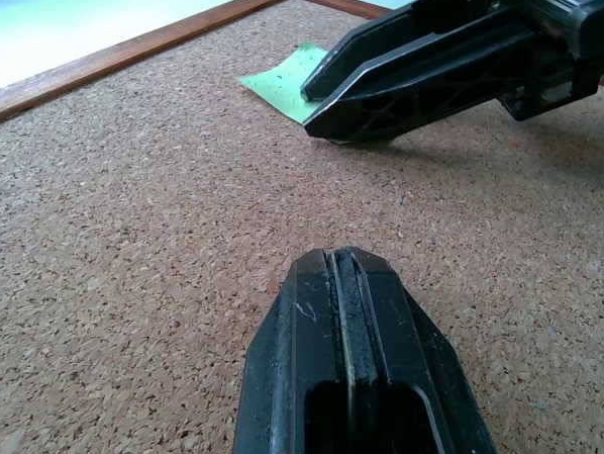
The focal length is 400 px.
Q1. Give me the direct distance from the surface at x=90, y=323 to the surface at x=425, y=84.
A) 0.119 m
B) 0.242 m
A1. A

Q2. Give me the direct distance from the surface at x=365, y=236 to the surface at x=40, y=255.
A) 0.025 m
B) 0.093 m
C) 0.060 m
D) 0.038 m
A2. B

Q3. Give me the direct distance from the surface at x=154, y=157 to the surface at x=531, y=46.
A) 0.273 m
B) 0.128 m
A3. B

Q4. The surface at x=90, y=323: more than 0.2 m from the lens or not?
A) Yes
B) No
A4. B

Q5. Given the surface at x=40, y=255 and the surface at x=154, y=157, return the one farther from the camera.
A) the surface at x=40, y=255
B) the surface at x=154, y=157
A5. B

Q6. distance from camera to the surface at x=531, y=46?
A) 0.121 m
B) 0.033 m
C) 0.017 m
D) 0.063 m
A6. A

Q7. How far does the camera sit from the surface at x=425, y=84?
A) 0.128 m
B) 0.059 m
A7. A

